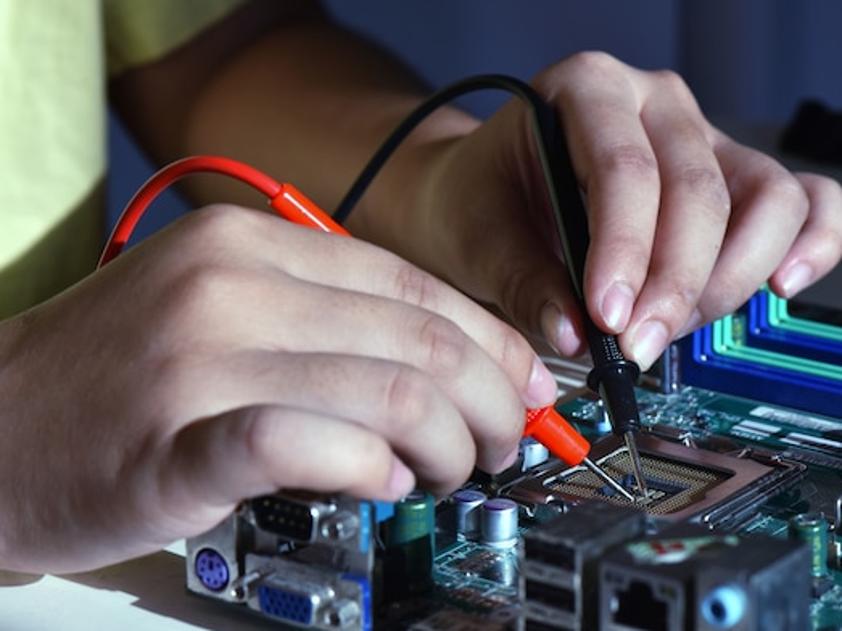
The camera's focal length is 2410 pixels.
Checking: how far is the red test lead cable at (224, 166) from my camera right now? 67.6 cm
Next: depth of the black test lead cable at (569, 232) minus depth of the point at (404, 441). 12.0 cm
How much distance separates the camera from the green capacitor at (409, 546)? 58.8 cm
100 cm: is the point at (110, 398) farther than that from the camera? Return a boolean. False
